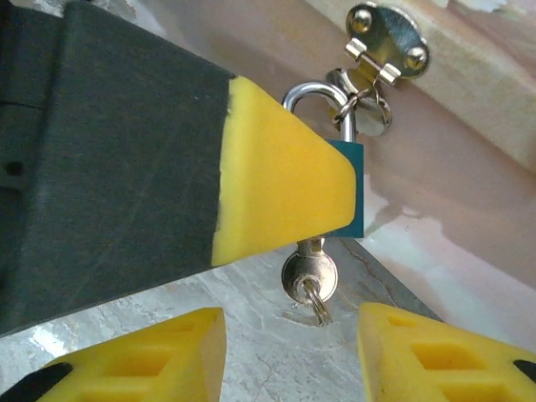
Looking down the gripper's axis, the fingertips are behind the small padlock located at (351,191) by 0.5 in.
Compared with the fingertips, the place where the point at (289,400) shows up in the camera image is lower.
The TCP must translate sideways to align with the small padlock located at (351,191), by 0.6 in to the right.
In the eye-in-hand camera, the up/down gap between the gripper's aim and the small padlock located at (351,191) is 1.2 in up.
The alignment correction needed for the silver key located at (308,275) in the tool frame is 0.2 in to the right and 0.4 in up.
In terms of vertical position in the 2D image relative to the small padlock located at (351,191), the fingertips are further down.
